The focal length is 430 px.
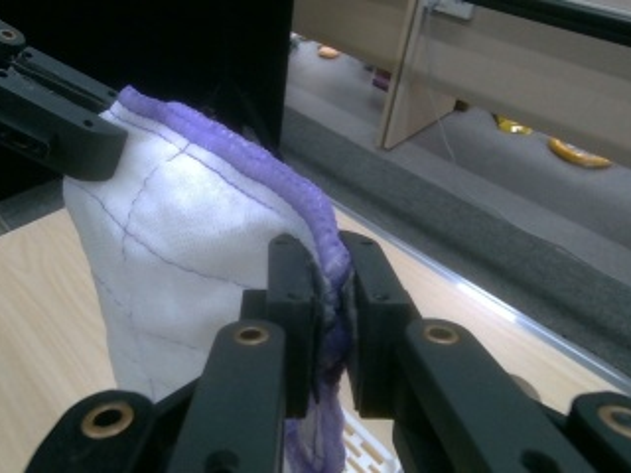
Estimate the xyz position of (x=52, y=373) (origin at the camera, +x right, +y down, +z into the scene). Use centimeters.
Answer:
(-25.3, 13.2, 38.8)

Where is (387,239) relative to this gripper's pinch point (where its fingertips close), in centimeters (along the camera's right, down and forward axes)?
(23.7, 0.1, 134.1)

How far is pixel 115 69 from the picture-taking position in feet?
3.82

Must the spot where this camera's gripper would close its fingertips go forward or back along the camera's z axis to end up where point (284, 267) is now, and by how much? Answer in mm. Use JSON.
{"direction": "back", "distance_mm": 25}

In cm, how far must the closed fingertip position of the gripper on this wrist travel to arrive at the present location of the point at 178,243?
3.7

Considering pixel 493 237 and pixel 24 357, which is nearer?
pixel 24 357

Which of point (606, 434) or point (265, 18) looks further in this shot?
point (265, 18)

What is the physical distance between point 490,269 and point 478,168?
1.928 ft

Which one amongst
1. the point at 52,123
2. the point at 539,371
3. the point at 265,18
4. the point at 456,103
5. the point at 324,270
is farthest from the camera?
the point at 456,103

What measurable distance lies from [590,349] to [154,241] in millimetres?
1416

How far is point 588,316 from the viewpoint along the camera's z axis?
133.1 centimetres

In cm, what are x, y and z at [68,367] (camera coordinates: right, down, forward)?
(-24.0, 12.8, 39.4)

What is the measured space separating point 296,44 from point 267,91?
1.25m

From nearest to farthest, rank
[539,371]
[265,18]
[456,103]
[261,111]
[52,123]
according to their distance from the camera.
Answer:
[52,123] → [539,371] → [265,18] → [261,111] → [456,103]

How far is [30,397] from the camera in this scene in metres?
0.37

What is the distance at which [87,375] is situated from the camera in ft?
1.28

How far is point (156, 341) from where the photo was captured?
13.7 centimetres

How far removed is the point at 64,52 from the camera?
1.03 meters

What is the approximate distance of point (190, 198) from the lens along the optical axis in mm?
114

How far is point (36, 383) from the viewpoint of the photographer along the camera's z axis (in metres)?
0.38

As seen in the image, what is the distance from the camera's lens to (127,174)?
0.441ft

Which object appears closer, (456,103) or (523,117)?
(523,117)

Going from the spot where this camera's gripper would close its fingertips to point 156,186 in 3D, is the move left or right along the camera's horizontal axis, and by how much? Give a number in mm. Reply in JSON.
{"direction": "left", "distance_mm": 47}

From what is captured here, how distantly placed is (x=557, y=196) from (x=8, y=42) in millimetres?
1947

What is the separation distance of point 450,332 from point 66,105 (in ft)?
0.40

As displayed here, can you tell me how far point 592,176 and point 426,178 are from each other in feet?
2.39

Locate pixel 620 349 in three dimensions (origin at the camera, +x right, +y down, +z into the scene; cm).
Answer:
(83.9, 31.4, 125.3)
